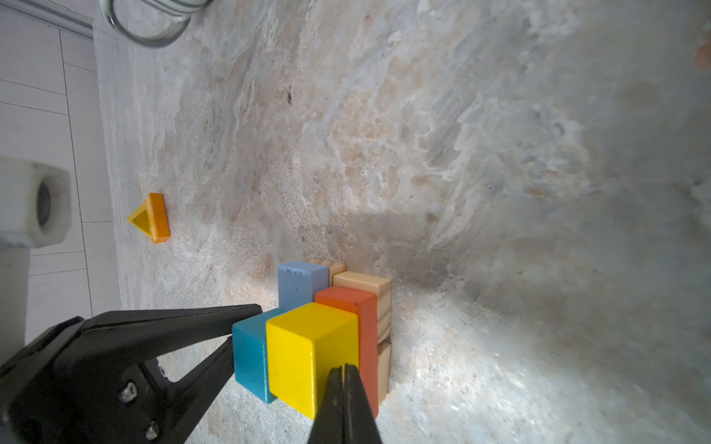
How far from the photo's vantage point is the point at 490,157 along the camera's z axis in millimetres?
102

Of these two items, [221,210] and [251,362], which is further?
[221,210]

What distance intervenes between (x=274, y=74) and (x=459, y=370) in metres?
0.207

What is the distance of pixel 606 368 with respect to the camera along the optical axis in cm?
8.6

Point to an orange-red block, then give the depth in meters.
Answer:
(354, 311), 0.115 meters

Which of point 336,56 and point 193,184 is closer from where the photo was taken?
point 336,56

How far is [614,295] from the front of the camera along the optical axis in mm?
83

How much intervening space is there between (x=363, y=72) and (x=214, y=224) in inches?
7.81

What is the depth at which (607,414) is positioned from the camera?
3.43 inches

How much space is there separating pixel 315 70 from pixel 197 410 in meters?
0.191

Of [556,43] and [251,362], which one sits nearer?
[556,43]

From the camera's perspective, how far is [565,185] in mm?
89

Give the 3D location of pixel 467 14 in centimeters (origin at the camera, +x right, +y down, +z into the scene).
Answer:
(5.1, -8.6, 10.2)

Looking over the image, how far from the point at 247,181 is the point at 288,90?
3.03 inches

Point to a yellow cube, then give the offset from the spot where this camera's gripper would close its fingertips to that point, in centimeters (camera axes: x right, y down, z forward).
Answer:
[311,353], offset (-1.0, -1.1, -0.3)

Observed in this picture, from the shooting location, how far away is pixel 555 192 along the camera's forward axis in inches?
3.56

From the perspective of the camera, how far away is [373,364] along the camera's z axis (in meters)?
0.124

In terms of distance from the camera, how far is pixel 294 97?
0.551ft

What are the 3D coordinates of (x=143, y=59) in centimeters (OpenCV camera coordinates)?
(-26.7, -22.8, 33.6)
